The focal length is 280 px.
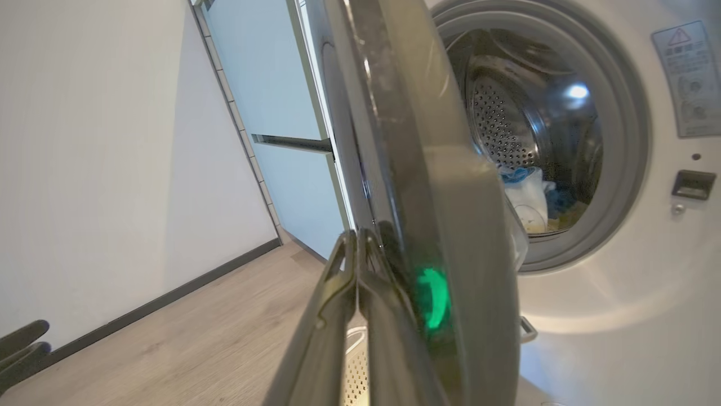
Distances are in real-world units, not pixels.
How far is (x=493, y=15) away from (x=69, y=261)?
4.338ft

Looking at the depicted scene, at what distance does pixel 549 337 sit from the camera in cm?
34.7

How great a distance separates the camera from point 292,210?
1.000 m

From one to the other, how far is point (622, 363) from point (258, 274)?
1.097m

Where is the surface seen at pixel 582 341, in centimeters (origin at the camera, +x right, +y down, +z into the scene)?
(26.3, 16.3, 31.2)

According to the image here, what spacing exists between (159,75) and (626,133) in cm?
118.8

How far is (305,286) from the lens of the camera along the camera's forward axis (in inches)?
38.53

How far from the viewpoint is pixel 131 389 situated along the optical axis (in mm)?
728

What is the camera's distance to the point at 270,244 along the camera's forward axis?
50.72 inches

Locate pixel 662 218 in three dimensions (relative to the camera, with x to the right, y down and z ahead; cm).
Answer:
(26.0, 1.3, 22.2)

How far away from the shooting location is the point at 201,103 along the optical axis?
3.271ft

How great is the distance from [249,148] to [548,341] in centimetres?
110.0

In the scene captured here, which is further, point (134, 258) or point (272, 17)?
point (134, 258)

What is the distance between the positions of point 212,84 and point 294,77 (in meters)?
0.611

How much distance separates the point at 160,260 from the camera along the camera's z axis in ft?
3.419

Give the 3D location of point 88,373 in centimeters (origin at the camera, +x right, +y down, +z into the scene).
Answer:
(-84.8, 53.6, 81.1)

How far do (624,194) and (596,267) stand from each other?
0.293 ft

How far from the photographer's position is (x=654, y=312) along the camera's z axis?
0.242 meters

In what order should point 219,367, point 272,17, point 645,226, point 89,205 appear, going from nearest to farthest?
1. point 645,226
2. point 272,17
3. point 219,367
4. point 89,205

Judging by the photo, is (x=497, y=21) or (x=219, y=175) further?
(x=219, y=175)

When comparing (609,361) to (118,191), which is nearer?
(609,361)

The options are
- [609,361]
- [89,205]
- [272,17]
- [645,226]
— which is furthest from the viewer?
[89,205]

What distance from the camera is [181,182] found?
1.023 metres
